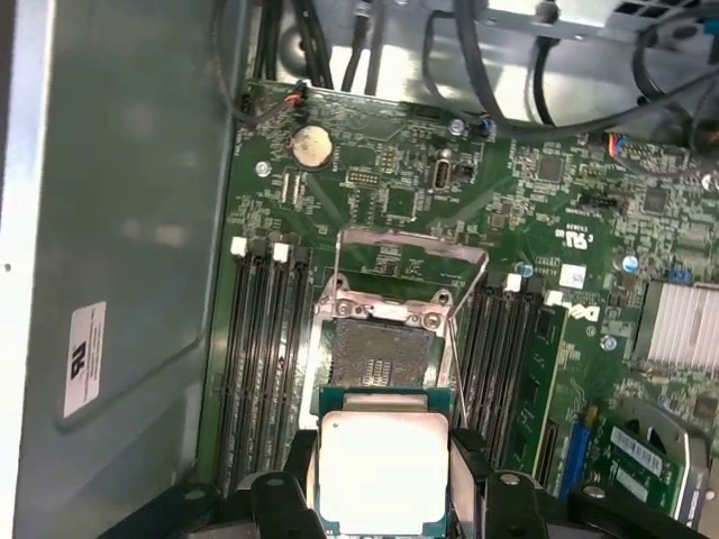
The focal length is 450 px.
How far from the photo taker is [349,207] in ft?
0.76

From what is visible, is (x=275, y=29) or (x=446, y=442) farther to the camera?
(x=275, y=29)

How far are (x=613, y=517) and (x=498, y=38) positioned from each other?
0.754 ft

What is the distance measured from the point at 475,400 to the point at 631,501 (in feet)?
0.46

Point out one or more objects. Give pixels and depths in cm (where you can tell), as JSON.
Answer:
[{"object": "thin lever wire", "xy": [453, 344]}, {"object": "open socket", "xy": [382, 352], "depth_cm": 23.7}, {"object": "cpu", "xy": [382, 460], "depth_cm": 14.8}]

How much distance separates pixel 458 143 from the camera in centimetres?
23.0

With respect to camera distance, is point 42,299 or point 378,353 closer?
point 42,299

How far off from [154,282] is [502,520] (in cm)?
13.8

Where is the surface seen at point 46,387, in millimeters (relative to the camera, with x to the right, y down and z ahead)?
(-79, 28, 112)

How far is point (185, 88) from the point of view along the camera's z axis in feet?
0.55

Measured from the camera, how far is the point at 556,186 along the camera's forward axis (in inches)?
9.14

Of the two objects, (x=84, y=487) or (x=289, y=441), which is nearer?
(x=84, y=487)

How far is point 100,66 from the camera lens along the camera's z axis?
0.371ft

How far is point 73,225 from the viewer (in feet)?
0.37

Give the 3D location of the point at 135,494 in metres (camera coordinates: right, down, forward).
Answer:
(-0.091, 0.089, 0.179)

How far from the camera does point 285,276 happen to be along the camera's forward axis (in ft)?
0.76

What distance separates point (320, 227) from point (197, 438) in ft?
0.44

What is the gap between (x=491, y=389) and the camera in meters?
0.24
